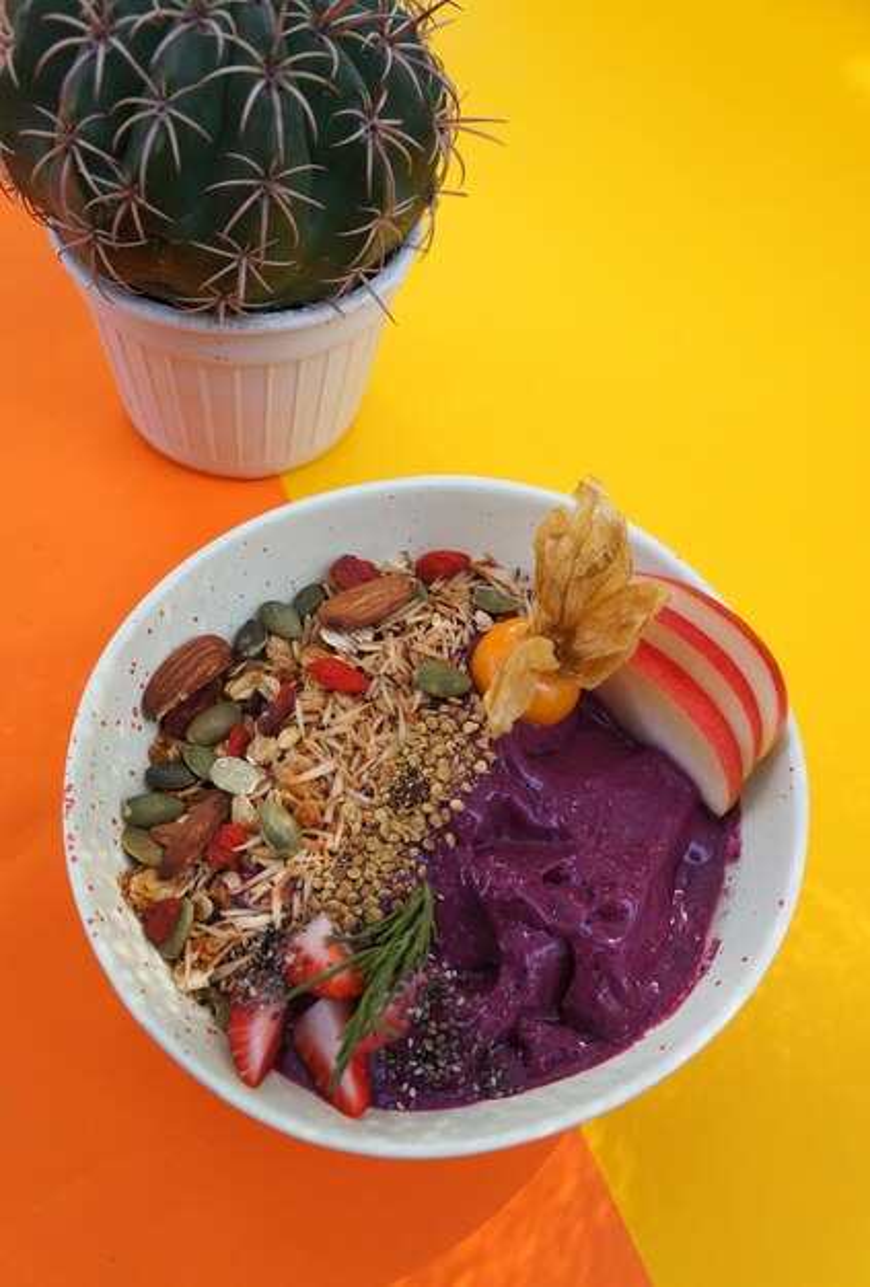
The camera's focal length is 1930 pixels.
**Question:** how much further back is the white ceramic pot at (243, 373) compared to the strawberry slice at (328, 1053)
Measure in inches. Just the number.
**Answer:** 3.1

**Question:** how much further back is the spot at pixel (690, 438) compared to the almond at (367, 603)
Measure in inches. Just the number.
**Answer:** 4.2

**Question:** Along the viewing direction, how far away is the sliced apple at (731, 648)? Measure in inches. Just the number.
**Answer:** 18.0

**Question:** Along the viewing direction, how far away is the rosemary sprig at (381, 969)? Measure in inches. Just the number.
**Answer:** 16.8

**Question:** Please tell me the depth of the spot at pixel (237, 716) as seen from the camera. Measure in inches. Just the number.
**Answer:** 18.8

**Question:** Give me the depth of the spot at pixel (352, 29). Measure in inches. Just the number.
**Answer:** 17.8

**Question:** The spot at pixel (819, 954) — depth? Measure in inches. Just the number.
**Answer:** 19.8

